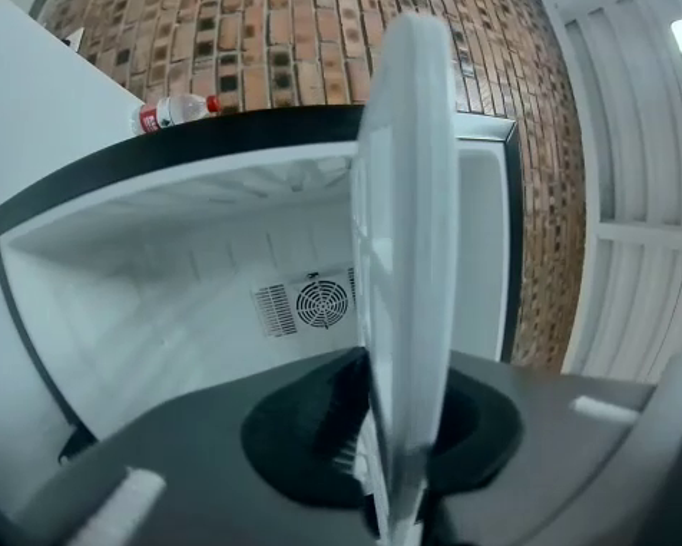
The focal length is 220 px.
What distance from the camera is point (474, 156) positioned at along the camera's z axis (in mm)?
115

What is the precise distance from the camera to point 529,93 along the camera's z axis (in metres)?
0.43

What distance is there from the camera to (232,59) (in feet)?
1.02

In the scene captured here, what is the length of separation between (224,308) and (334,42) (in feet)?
1.91

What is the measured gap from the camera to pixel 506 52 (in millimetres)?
376

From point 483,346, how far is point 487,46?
2.923 feet

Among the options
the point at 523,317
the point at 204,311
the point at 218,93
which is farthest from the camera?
the point at 523,317

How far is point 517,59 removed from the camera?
15.29 inches

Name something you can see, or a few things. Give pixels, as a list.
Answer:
- shelf (406, 245)

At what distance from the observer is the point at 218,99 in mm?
338

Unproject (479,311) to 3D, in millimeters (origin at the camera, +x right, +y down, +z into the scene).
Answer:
(114, 36, 161)

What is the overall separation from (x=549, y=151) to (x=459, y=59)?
51.6 centimetres

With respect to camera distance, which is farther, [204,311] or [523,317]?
[523,317]

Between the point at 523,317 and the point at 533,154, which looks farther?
the point at 523,317

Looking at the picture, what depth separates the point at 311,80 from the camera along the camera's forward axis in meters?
0.35

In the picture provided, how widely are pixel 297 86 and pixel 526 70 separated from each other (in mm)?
866

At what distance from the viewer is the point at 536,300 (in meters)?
0.67

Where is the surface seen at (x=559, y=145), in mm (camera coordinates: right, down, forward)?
(889, -493, 516)
